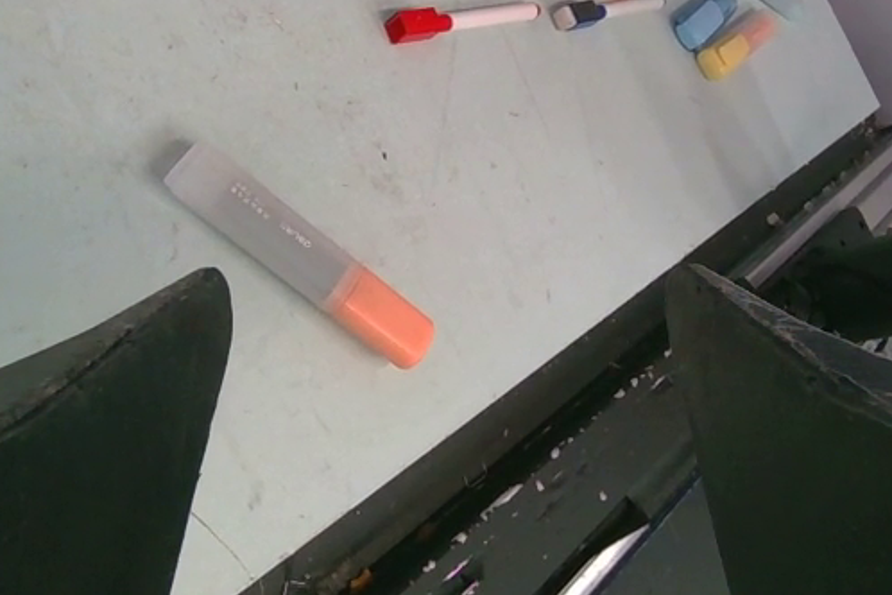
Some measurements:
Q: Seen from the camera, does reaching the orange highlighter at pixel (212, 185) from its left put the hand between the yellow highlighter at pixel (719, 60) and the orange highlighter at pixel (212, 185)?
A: No
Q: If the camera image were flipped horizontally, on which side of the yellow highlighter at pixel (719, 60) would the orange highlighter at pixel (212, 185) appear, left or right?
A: Right
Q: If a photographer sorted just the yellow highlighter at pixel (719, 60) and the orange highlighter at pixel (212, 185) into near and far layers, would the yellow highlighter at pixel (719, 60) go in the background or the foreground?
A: The background
